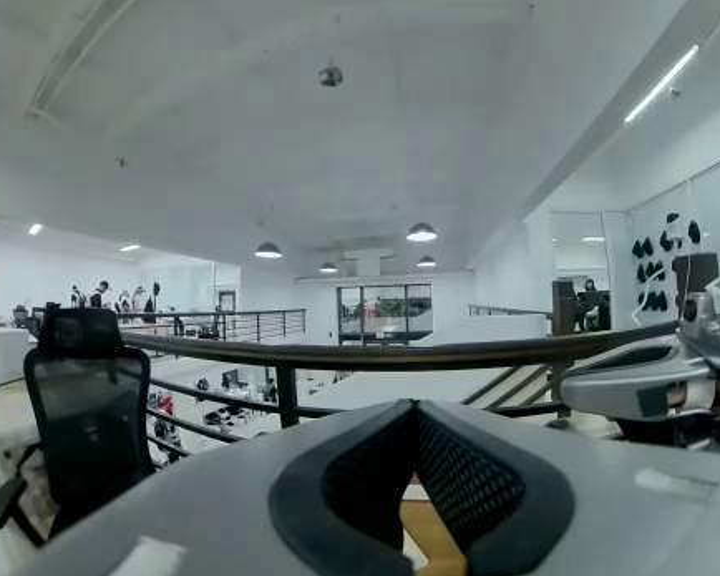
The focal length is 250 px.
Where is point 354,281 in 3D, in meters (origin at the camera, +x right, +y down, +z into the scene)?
(-0.147, -0.164, 6.192)

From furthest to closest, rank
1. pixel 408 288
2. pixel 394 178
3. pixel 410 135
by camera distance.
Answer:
pixel 408 288 > pixel 394 178 > pixel 410 135

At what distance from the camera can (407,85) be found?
2242 mm

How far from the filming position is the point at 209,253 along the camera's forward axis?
15.311 ft

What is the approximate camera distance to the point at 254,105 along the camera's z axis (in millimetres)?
2570

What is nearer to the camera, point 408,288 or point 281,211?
point 281,211

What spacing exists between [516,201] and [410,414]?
3.090m

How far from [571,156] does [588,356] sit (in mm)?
1644

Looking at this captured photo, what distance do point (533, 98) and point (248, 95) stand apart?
9.791 feet

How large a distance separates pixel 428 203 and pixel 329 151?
7.349ft

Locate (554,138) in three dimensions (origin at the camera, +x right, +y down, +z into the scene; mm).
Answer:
(1451, -1183, 1381)

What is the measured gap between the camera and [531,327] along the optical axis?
1.904 m

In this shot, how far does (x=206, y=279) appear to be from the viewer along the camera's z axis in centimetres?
509.5

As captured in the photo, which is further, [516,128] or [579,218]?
[579,218]

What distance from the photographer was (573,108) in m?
1.057

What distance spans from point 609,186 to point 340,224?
506.2 centimetres

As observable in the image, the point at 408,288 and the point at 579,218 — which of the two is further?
the point at 408,288

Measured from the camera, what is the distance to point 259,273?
5.860m

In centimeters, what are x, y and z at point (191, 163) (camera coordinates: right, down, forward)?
(-271.3, -189.8, 347.6)

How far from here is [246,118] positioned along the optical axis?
9.075 feet

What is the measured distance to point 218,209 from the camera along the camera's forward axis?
4342mm

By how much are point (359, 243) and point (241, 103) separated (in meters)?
3.806

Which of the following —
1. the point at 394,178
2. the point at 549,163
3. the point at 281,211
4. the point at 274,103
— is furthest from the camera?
the point at 281,211
